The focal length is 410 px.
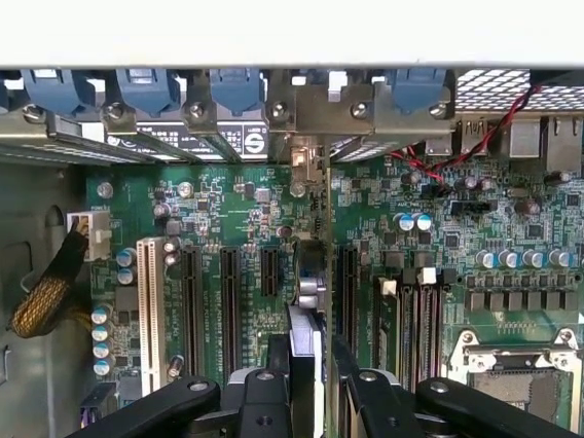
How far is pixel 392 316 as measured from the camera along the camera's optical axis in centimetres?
21.7

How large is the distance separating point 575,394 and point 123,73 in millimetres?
273

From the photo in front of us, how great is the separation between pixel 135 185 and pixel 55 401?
11.0cm

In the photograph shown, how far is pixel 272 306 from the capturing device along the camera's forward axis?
21.5 centimetres

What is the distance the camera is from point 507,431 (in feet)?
0.28

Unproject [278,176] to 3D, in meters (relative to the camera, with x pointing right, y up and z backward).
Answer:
(-0.007, 0.022, -0.211)

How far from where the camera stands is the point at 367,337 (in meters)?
0.22

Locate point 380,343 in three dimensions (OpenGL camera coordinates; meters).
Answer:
(0.048, -0.067, -0.219)

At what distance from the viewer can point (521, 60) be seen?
62 millimetres

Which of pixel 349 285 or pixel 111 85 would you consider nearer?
pixel 111 85

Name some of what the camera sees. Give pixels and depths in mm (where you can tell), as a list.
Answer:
- gpu (305, 319)
- motherboard (442, 268): 219 mm

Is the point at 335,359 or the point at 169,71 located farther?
the point at 335,359

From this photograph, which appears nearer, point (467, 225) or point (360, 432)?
point (360, 432)

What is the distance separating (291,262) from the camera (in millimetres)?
213

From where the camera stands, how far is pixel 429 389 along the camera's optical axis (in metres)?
0.10

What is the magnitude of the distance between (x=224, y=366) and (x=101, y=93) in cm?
16.1

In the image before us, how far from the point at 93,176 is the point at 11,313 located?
0.08 m

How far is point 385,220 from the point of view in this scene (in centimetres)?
21.6
